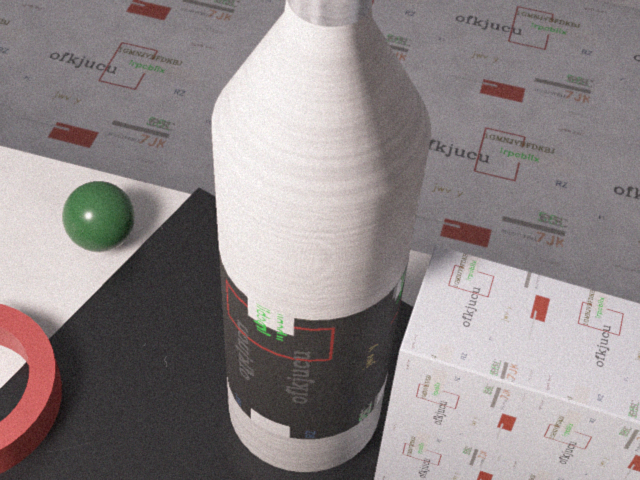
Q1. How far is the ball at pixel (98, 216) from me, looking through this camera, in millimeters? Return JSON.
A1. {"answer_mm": 626}

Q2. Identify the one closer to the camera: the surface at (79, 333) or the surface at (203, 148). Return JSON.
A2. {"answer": "surface at (79, 333)"}

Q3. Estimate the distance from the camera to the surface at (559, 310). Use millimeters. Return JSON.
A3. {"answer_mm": 450}

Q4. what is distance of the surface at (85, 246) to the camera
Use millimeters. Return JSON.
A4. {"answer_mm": 637}

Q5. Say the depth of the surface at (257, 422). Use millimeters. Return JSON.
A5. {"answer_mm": 541}

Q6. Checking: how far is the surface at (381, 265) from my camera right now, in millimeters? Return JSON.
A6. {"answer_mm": 431}

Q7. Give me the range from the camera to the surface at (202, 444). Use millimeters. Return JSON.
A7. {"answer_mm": 578}

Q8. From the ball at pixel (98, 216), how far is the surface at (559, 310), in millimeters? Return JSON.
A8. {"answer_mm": 301}

